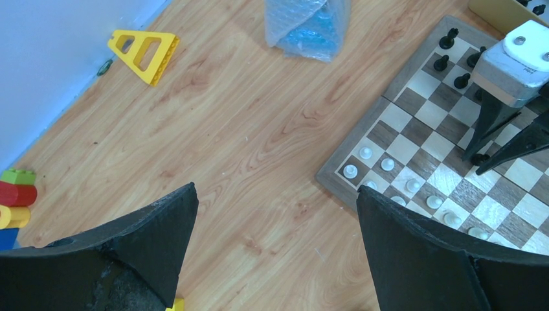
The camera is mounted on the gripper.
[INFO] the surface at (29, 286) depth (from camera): 0.051 m
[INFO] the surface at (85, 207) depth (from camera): 0.476 m
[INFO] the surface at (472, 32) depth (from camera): 0.364 m
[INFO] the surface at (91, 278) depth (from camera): 0.064 m
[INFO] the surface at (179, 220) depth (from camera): 0.121 m
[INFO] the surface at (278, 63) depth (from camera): 0.442 m
